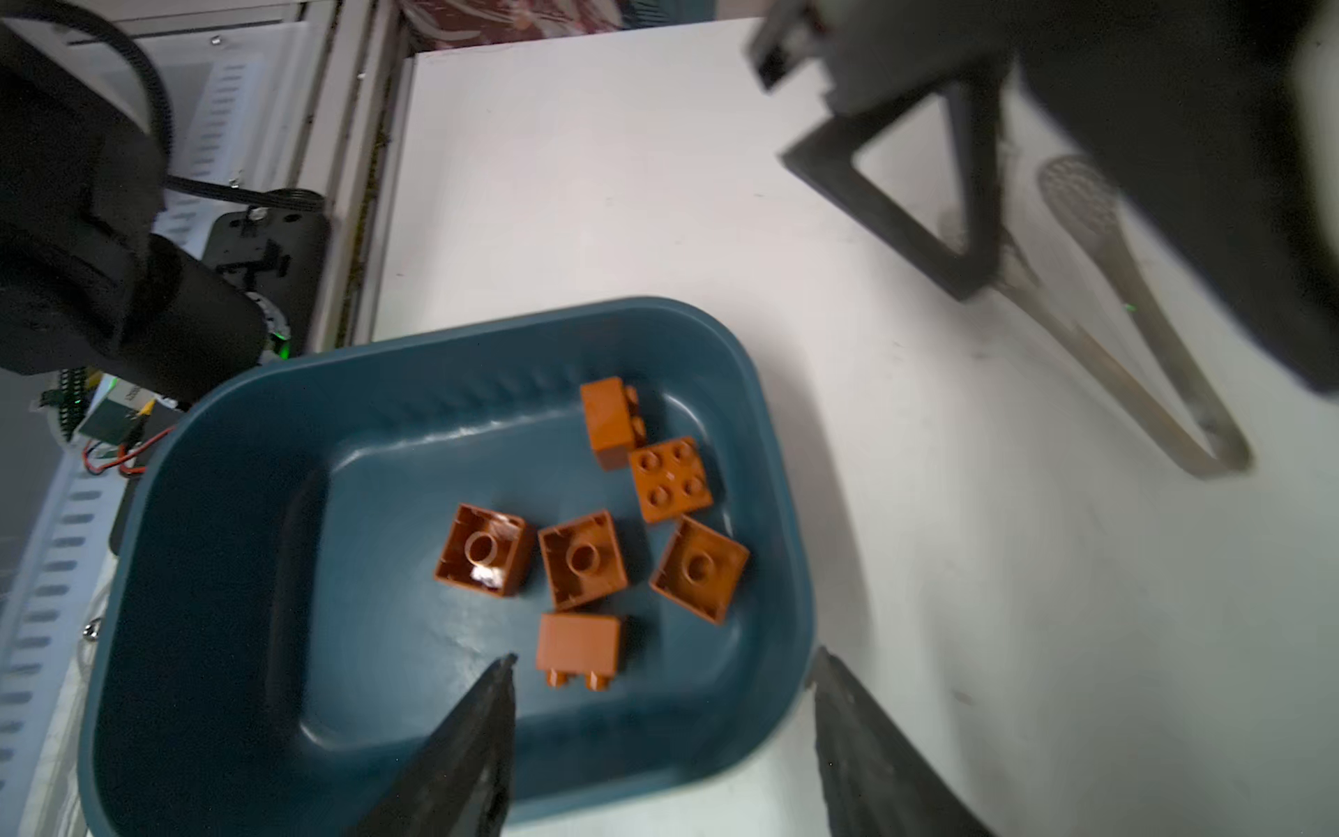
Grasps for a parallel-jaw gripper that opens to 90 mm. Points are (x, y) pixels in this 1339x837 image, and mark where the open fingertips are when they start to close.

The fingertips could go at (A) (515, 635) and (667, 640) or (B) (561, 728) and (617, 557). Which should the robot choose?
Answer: A

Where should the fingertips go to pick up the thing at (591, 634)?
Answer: [[525, 651], [657, 638]]

